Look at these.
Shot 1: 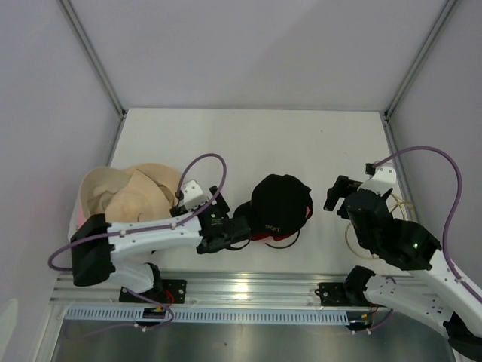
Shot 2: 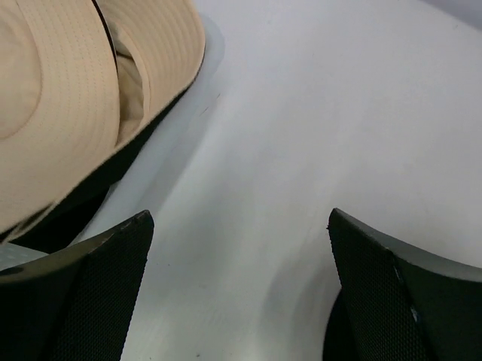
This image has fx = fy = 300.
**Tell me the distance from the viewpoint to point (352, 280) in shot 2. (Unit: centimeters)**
~12.1 cm

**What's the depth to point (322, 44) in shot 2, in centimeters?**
~44.6 cm

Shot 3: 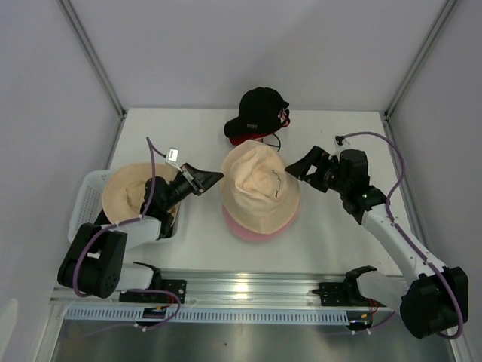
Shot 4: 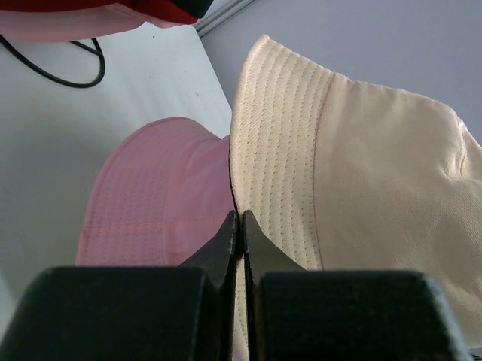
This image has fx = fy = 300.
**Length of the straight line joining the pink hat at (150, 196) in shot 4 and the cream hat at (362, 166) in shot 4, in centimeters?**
~13.6 cm

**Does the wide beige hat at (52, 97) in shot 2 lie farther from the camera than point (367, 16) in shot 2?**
Nope

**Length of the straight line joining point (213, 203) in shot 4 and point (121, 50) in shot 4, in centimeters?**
~37.7 cm

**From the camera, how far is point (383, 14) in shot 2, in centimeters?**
~50.8 cm

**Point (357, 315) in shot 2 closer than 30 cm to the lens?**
Yep

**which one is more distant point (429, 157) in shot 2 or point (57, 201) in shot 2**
Point (429, 157) in shot 2

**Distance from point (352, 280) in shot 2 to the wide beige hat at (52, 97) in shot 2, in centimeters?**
~26.2 cm

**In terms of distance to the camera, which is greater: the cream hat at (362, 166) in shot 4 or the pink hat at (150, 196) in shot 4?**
The pink hat

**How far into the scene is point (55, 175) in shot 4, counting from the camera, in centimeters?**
~27.3 cm

